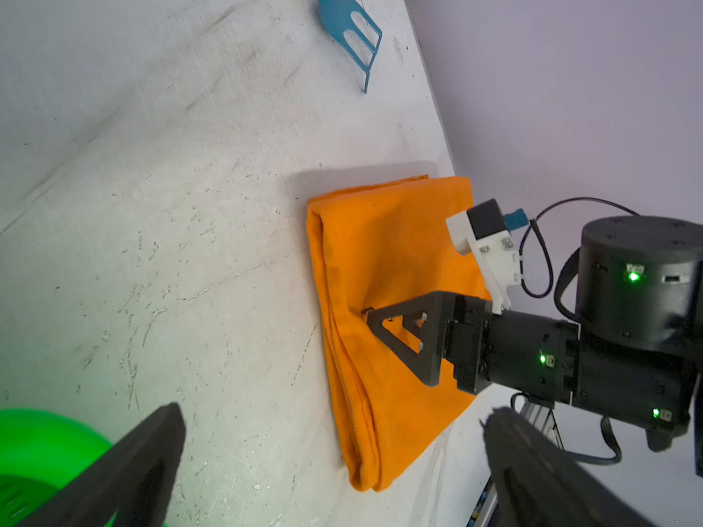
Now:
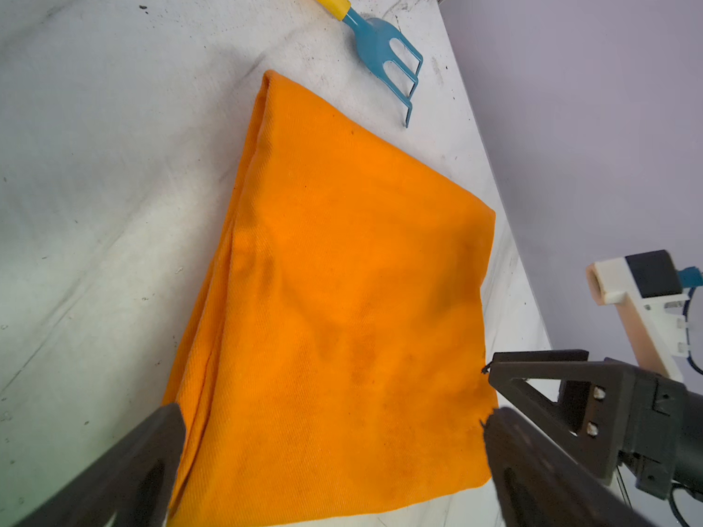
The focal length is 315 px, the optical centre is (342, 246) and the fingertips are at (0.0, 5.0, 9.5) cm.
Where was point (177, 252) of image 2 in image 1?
[143, 162]
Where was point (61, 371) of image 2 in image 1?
[37, 240]
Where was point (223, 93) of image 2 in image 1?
[193, 34]
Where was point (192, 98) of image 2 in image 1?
[165, 34]
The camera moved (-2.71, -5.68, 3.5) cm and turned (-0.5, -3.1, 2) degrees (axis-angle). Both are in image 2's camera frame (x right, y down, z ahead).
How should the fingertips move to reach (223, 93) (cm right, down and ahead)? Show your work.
Match in image 1: (193, 34)
Lens distortion: small, but non-square pixels can throw off triangulation
Estimated depth ≈ 22.3 cm
Right of the camera ≈ -8.4 cm
Down from the camera ≈ -10.2 cm
Offset = (right, down, depth) - fingertips = (-8.4, -10.2, 22.3) - (0.0, 5.0, 9.5) = (-8.4, -15.2, 12.8) cm
Between the fingers? no
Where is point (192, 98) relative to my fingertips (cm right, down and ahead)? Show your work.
Match in image 1: (165, 34)
Lens distortion: small, but non-square pixels can throw off triangulation
Estimated depth ≈ 21.0 cm
Right of the camera ≈ -10.0 cm
Down from the camera ≈ -9.3 cm
Offset = (right, down, depth) - fingertips = (-10.0, -9.3, 21.0) - (0.0, 5.0, 9.5) = (-10.0, -14.3, 11.5) cm
Between the fingers? no
